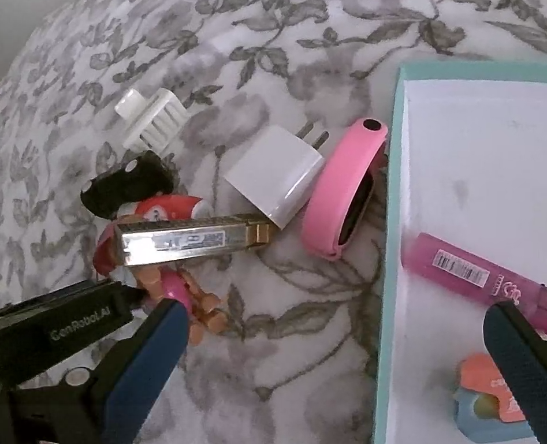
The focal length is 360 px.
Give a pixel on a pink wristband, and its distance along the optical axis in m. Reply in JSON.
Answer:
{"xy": [343, 194], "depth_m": 0.140}

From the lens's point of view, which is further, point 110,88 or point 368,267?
point 110,88

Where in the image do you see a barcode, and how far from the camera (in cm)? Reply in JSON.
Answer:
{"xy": [476, 282], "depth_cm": 13.6}

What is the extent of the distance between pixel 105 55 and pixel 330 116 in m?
0.303

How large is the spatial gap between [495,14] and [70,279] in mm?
378

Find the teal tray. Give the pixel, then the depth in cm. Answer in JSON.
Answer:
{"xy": [387, 310], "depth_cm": 13.5}

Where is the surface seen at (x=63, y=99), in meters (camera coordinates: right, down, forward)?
(-0.257, -0.136, 0.352)

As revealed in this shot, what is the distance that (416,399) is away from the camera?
5.51 inches

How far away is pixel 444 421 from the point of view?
131 mm

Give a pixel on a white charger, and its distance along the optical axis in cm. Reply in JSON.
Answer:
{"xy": [275, 177], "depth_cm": 17.7}

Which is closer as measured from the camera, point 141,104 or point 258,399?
point 258,399

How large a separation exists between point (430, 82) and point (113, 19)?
16.36 inches

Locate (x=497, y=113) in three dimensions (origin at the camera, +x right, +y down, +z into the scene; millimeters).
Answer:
(124, -61, 164)

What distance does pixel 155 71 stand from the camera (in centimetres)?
29.2

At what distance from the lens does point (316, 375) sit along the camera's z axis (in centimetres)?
16.3

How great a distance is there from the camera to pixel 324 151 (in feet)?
0.659

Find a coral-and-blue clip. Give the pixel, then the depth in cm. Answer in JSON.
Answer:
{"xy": [476, 402], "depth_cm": 11.3}

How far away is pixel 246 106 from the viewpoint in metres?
0.235

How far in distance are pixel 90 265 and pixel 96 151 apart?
0.102 metres

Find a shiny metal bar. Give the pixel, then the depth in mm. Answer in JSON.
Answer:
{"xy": [193, 238], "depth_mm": 161}

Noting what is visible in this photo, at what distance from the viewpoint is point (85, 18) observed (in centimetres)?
43.6

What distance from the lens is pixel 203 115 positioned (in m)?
0.248

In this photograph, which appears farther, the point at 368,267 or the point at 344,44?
the point at 344,44
